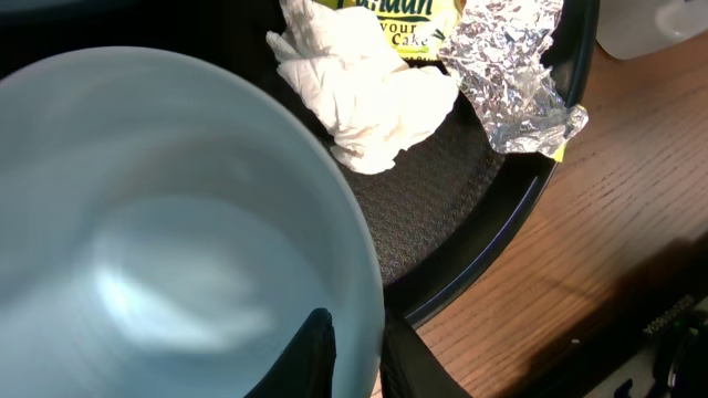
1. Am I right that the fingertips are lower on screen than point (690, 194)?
yes
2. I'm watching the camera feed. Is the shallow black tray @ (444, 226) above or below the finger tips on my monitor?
above
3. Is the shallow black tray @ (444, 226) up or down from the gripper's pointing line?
down
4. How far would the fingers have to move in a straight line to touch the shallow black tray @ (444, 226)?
about 10.1 cm
